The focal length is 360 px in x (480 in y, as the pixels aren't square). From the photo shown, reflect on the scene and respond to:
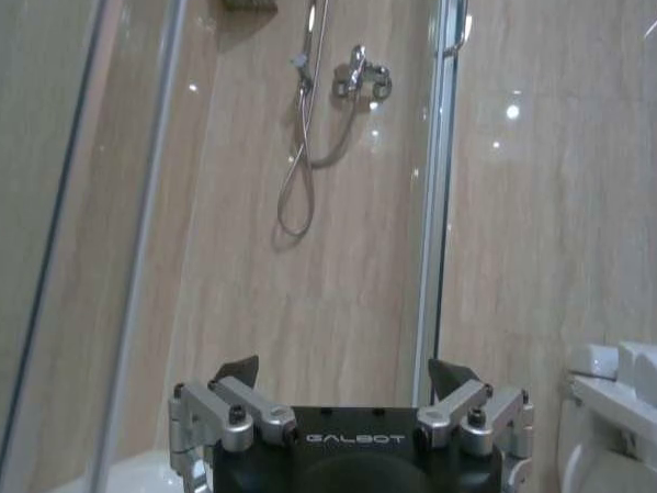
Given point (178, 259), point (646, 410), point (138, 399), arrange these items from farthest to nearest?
point (178, 259) > point (138, 399) > point (646, 410)

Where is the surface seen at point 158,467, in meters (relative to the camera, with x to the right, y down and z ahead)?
(-0.520, 0.506, 1.074)

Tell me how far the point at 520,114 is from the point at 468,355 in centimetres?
61.2

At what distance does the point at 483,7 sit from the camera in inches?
49.13

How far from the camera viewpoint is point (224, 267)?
123.9 centimetres

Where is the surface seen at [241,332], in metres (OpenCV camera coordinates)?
(-0.291, 0.215, 1.190)

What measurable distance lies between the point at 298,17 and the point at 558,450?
1.37 meters

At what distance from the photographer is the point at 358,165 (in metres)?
1.23

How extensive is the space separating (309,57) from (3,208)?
1040 millimetres

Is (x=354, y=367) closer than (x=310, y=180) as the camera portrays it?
Yes

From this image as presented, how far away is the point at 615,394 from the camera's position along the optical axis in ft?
2.30

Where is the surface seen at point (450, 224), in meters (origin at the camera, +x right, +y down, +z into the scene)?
(0.379, -0.051, 1.114)

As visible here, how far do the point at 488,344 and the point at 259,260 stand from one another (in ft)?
2.48

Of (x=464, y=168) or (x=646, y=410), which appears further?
(x=464, y=168)

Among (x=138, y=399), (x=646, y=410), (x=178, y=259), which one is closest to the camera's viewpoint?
(x=646, y=410)

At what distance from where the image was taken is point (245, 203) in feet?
4.17

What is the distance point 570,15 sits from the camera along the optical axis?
119.8 centimetres

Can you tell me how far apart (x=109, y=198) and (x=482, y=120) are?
1135mm

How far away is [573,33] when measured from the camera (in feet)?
3.90

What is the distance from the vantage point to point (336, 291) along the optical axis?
1166mm

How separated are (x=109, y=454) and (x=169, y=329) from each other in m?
0.84

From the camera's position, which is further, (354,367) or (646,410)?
(354,367)

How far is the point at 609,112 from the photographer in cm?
112.5
